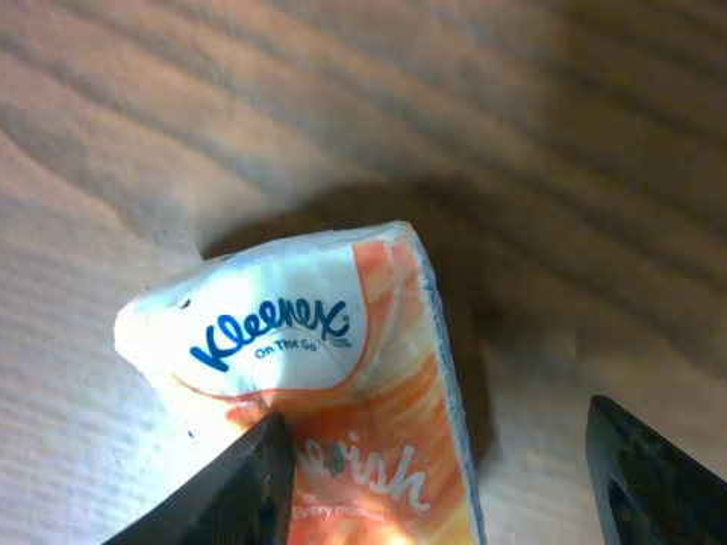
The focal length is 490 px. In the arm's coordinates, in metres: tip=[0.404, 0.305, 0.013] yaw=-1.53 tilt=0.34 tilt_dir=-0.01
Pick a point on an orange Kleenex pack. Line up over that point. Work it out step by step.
Orange Kleenex pack: at (311, 348)
Going straight down, the gripper lands at: (424, 450)
Gap right in the picture ~ -0.020 m
Gap up in the picture ~ 0.021 m
Picture right, in the arm's axes = (cos(yaw), sin(yaw)) = (cos(-1.53), sin(-1.53)) = (0.041, -0.999)
Picture up, in the arm's axes = (-sin(yaw), cos(yaw)) = (0.999, 0.041)
Move = gap right * picture right + gap up * picture up = -0.020 * (0.041, -0.999) + 0.021 * (0.999, 0.041) = (0.020, 0.021) m
Target = tip + move = (0.404, 0.305) + (0.020, 0.021) = (0.424, 0.326) m
Length of the move = sqrt(0.020**2 + 0.021**2) = 0.029 m
Lined up already (within 0.02 m)? 0.029 >= 0.02, so no
